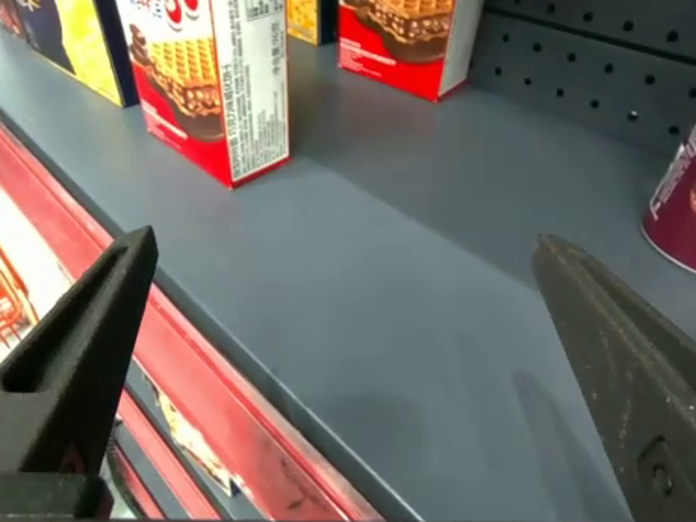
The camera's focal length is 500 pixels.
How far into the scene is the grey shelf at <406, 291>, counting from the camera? 0.228 metres
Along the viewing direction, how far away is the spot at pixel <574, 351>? 0.108 metres
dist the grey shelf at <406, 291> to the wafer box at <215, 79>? 0.145 metres
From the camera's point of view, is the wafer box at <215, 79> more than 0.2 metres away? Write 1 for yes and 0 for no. 1
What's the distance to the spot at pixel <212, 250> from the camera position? 0.245 metres
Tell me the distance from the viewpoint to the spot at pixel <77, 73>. 0.371 metres
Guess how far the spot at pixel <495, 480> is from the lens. 0.170 metres
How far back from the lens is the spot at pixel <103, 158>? 0.301 metres
